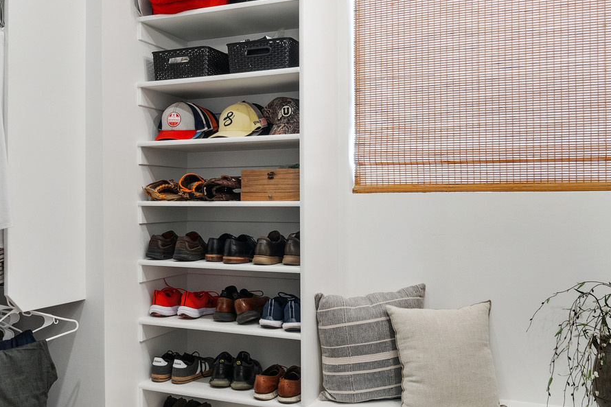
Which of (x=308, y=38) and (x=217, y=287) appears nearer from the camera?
(x=308, y=38)

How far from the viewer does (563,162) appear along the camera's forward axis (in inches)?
94.7

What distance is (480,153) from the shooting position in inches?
99.0

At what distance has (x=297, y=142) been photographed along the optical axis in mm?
2688

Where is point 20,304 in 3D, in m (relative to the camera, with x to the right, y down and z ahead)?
(-1.00, 0.35, 2.14)

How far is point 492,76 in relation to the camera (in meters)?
2.49

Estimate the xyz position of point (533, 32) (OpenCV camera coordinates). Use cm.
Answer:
(88, -66, 244)

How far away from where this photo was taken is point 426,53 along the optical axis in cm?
258

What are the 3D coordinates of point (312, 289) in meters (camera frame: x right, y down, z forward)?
(0.03, 0.34, 2.44)

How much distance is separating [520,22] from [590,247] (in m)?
0.90

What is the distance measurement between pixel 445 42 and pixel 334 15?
1.59ft

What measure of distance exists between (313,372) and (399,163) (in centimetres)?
93

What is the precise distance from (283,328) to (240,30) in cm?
137

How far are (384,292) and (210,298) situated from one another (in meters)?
0.77

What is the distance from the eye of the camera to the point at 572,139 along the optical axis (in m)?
2.39

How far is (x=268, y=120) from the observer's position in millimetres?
2622

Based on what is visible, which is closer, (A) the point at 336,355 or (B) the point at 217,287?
(A) the point at 336,355

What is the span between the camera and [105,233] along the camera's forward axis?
96.1 inches

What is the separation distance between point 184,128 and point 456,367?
1.46m

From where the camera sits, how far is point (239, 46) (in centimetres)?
256
